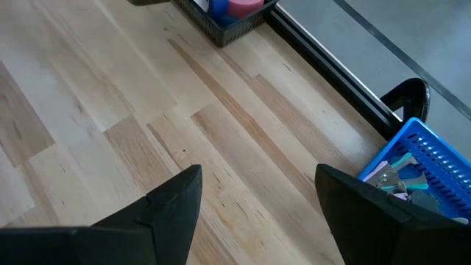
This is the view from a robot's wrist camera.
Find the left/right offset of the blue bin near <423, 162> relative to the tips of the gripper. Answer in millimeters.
209 to the right
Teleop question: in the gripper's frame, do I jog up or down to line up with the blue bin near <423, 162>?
down
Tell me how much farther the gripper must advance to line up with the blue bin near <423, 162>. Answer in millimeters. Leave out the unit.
156
